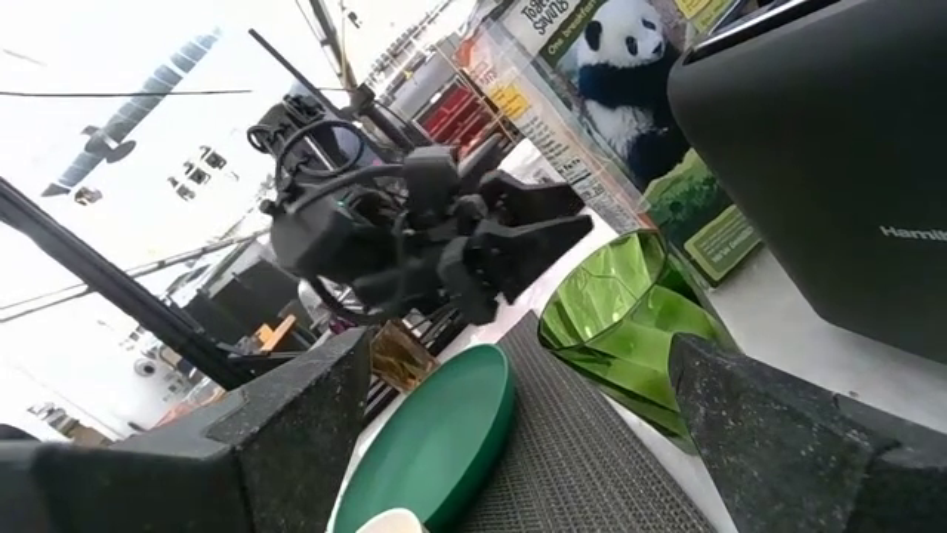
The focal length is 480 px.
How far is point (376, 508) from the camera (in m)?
0.532
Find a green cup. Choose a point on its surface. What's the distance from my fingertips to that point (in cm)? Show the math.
Where the fingertips would meet: at (523, 350), depth ≈ 10.9 cm
Green cup: at (594, 302), depth ≈ 31.7 cm
Forward = object depth - fingertip depth = 31.7 - 10.9 = 20.8 cm
Right of the fingertips ≈ 6.7 cm
Down from the fingertips ≈ 0.4 cm
Total distance = √(forward² + right² + down²) = √(20.8² + 6.7² + 0.4²) = 21.9 cm
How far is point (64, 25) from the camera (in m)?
3.121
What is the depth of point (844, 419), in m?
0.066
